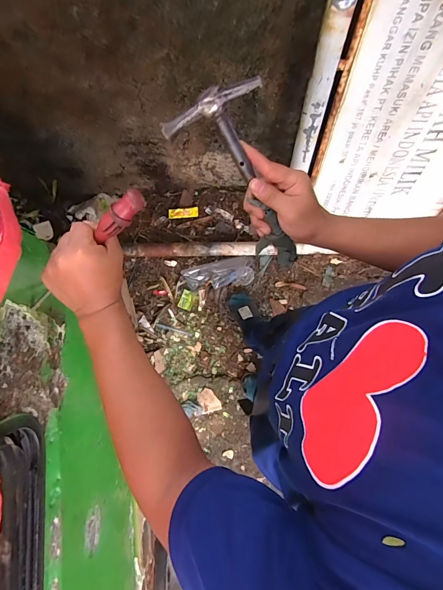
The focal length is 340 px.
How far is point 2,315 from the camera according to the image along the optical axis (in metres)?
0.402

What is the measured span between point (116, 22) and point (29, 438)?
0.859 meters

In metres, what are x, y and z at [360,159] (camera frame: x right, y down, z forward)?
(0.420, -0.410, 1.034)

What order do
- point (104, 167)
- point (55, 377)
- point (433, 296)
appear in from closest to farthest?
point (433, 296) < point (55, 377) < point (104, 167)

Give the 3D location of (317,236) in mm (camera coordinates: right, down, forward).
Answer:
(116, -71, 418)

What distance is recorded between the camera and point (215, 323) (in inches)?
55.90

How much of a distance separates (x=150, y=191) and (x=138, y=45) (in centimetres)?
65.3

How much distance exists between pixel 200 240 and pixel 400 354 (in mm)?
1231

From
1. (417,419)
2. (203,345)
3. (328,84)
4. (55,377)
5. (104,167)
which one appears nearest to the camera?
(417,419)

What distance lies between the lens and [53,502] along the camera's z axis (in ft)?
1.530

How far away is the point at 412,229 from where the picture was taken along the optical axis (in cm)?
43.3

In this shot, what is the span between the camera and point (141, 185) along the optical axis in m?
1.405

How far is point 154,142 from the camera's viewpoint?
1141 millimetres

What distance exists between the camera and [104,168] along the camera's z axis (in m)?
1.276

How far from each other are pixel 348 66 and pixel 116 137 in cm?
72.4

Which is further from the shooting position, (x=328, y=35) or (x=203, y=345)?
(x=203, y=345)

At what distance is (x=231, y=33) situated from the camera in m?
0.784

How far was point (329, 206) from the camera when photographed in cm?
118.8

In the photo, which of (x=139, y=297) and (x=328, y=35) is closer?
(x=328, y=35)

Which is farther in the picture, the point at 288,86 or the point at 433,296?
the point at 288,86

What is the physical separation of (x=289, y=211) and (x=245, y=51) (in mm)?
642

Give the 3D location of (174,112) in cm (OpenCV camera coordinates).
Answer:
(-13.7, -53.3, 100.0)

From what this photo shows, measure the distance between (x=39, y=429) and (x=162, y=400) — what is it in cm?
20.4
